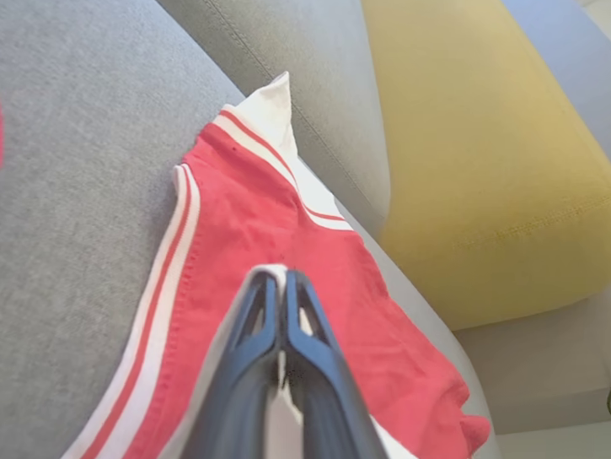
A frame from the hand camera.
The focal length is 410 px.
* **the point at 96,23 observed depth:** 7.7 inches
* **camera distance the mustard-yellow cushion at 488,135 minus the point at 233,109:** 20.4 inches
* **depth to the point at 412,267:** 29.3 inches
